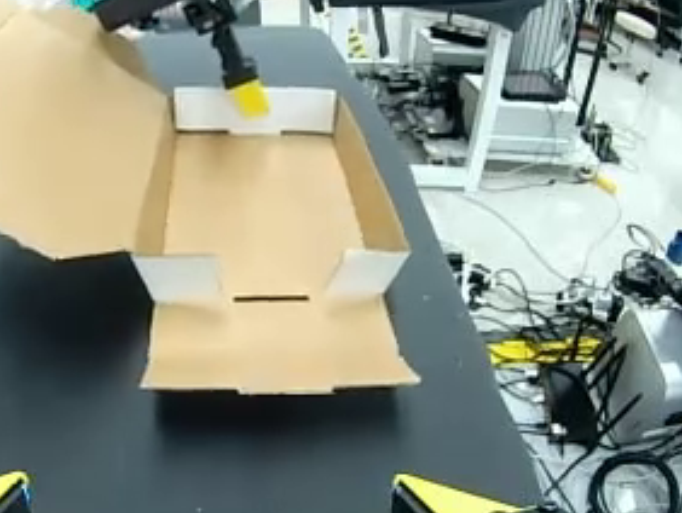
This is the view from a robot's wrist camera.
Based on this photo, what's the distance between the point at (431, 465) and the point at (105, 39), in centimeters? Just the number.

36.6

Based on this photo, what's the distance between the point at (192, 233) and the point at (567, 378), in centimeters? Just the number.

103.9

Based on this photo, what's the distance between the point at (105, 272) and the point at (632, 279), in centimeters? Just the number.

165.4

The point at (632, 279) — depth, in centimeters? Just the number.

151.5

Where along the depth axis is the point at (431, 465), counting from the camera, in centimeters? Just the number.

25.1

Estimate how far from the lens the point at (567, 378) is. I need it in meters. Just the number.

1.095

